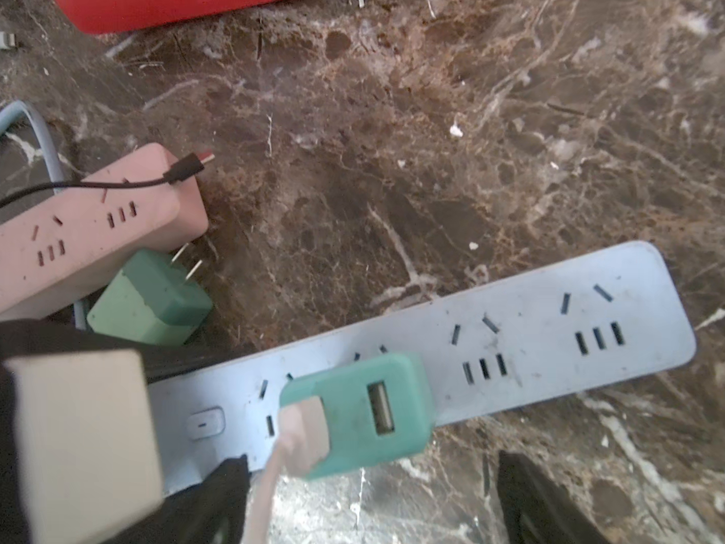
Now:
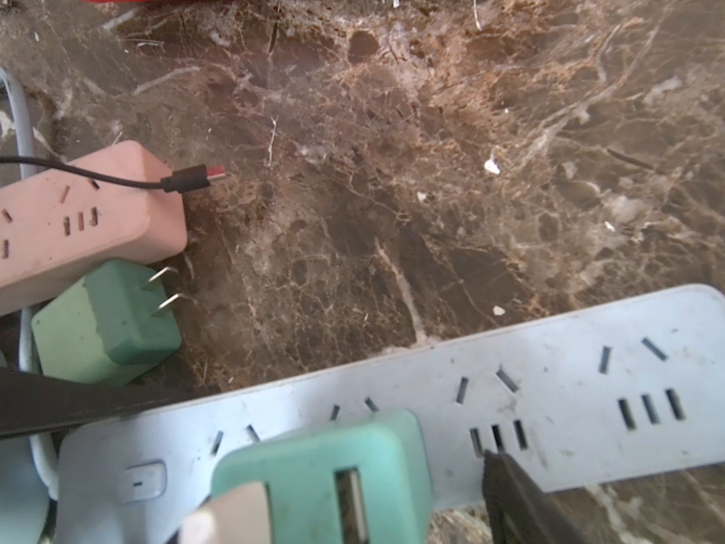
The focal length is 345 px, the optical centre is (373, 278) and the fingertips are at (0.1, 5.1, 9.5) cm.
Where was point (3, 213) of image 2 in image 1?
[54, 219]
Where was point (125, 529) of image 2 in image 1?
[199, 459]
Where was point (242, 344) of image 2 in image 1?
[267, 306]
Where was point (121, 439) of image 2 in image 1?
[183, 393]
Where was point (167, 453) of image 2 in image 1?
[223, 401]
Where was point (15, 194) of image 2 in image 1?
[62, 202]
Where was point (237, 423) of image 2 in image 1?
[278, 373]
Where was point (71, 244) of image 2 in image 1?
[117, 234]
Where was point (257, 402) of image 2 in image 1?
[293, 355]
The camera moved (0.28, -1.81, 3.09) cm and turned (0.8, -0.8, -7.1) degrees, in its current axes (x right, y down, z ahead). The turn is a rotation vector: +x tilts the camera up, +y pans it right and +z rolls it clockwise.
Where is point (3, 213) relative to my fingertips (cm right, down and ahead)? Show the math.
Match in image 1: (54, 219)
Lens distortion: small
With the camera's turn undone = (54, 219) rotated by (-0.8, 0.8, 7.1) degrees = (73, 187)
Disparity in x = 73 - 3 = 70 px
Pixels from centre = 73 - 373 = -300 px
Depth = (focal length * move right - pixels from centre * move ahead) / disparity = (345 * 0.28 - (-300) * 3.09) / 70 = (96.6 - (-927)) / 70 = 1023.6 / 70 = 14.6 cm
Right of the camera: about -15.7 cm
Down from the camera: about -2.5 cm
Offset = (right, down, depth) - fingertips = (-15.7, -2.5, 14.6) - (0.1, 5.1, 9.5) = (-15.8, -7.6, 5.1) cm
Would the fingertips close on that exact spot? no
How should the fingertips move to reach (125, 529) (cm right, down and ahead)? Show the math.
Match in image 1: (199, 459)
Lens distortion: small
With the camera's turn undone = (199, 459) rotated by (-0.8, 0.8, 7.1) degrees = (183, 441)
Disparity in y = 441 - 529 = -88 px
Pixels from centre = 441 - 278 = 163 px
Depth = (focal length * move down - pixels from centre * move ahead) / disparity = (345 * (-1.81) - 163 * 3.09) / (-88) = (-624.45 - 503.67) / (-88) = -1128.12 / (-88) = 12.8 cm
Right of the camera: about -9.2 cm
Down from the camera: about 8.7 cm
Offset = (right, down, depth) - fingertips = (-9.2, 8.7, 12.8) - (0.1, 5.1, 9.5) = (-9.3, 3.6, 3.3) cm
Would the fingertips close on that exact spot? no
